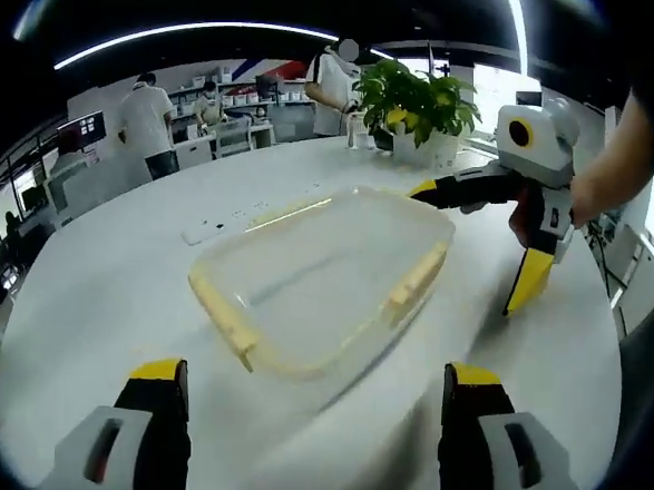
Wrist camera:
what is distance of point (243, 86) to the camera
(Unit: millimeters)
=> The camera sees point (243, 86) at a depth of 4388 mm.
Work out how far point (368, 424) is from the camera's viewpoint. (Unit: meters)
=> From where the picture was taken, point (368, 424) is about 0.107 m away.
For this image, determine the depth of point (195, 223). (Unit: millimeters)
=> The depth of point (195, 223) is 330 mm.
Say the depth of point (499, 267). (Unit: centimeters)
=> From the lens, point (499, 267) is about 23.0 cm away.
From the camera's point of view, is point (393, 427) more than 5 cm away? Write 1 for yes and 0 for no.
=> 1
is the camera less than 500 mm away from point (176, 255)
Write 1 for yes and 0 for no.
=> 1
